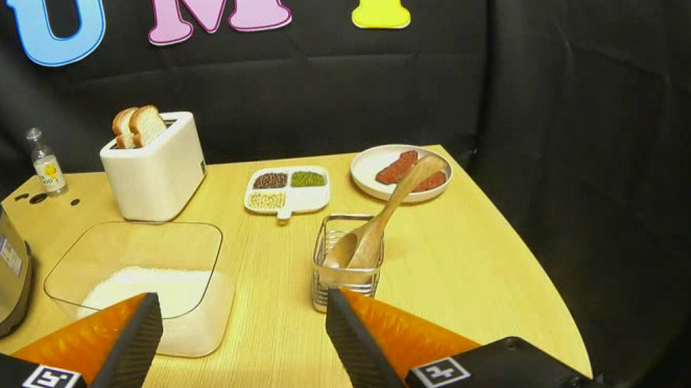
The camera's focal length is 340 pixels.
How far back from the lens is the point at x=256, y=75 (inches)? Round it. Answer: approximately 29 inches
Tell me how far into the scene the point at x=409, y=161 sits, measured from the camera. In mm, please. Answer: approximately 705 millimetres
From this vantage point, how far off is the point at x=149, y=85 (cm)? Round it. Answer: approximately 67 centimetres
